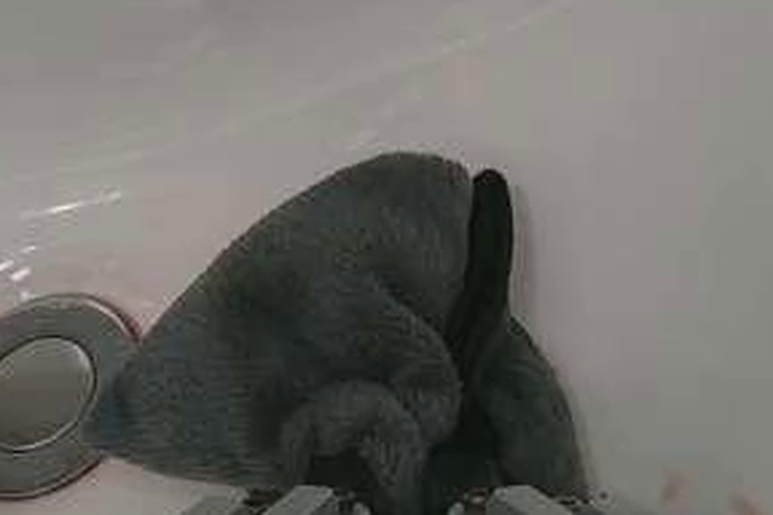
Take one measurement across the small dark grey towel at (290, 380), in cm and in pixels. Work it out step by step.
Physical span ~ 9.3 cm
Edges: (88, 438), (511, 317)
Span in the image = sqrt((511 - 88)**2 + (438 - 317)**2) = 440 px
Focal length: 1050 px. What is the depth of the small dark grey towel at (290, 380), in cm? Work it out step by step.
Depth = focal length * physical span / span in the image = 1050 * 9.3 / 440 = 22.2 cm
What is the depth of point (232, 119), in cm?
28.7
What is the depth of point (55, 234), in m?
0.293
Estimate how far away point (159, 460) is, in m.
0.217
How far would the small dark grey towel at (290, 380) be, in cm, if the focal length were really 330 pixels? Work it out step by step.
Depth = focal length * physical span / span in the image = 330 * 9.3 / 440 = 7.0 cm
